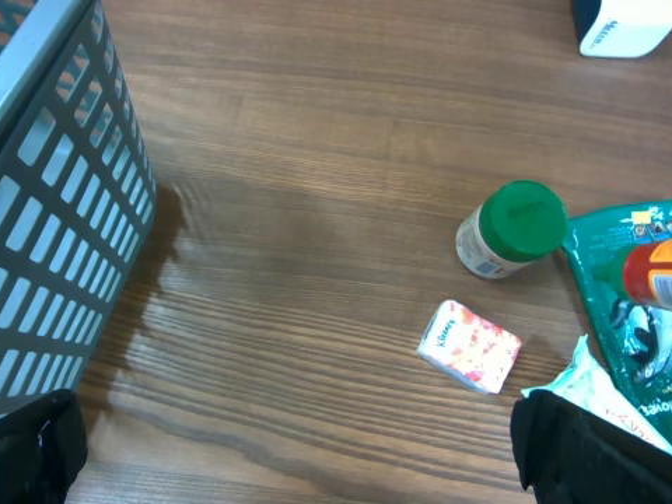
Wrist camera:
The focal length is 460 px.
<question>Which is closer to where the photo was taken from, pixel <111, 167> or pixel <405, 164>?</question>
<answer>pixel <111, 167></answer>
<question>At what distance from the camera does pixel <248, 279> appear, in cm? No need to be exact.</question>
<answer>It's about 43 cm away.</answer>
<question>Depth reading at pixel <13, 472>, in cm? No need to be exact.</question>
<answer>Approximately 7 cm.</answer>
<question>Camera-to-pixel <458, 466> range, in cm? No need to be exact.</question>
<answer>It's about 40 cm away.</answer>
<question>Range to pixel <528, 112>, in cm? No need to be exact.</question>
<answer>52 cm or so.</answer>
